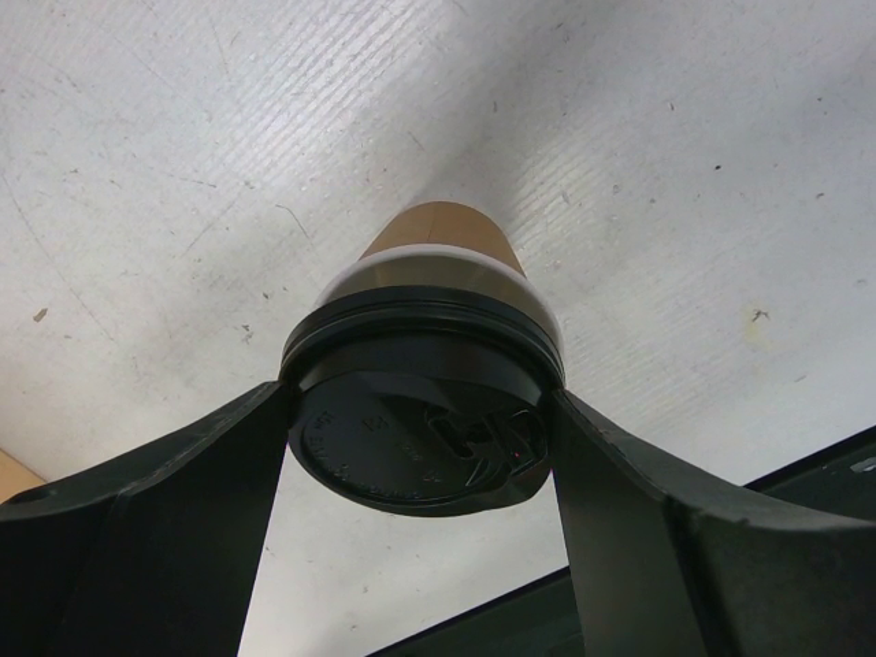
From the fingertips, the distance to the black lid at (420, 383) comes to 2.0 cm.
